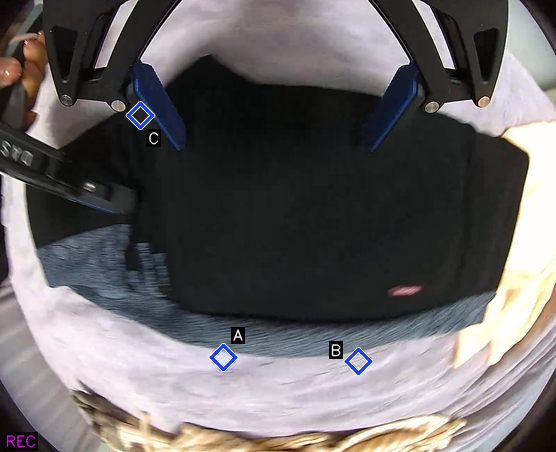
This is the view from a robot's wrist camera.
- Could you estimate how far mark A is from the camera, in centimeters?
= 16.6
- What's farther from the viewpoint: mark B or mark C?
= mark B
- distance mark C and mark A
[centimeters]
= 20.0
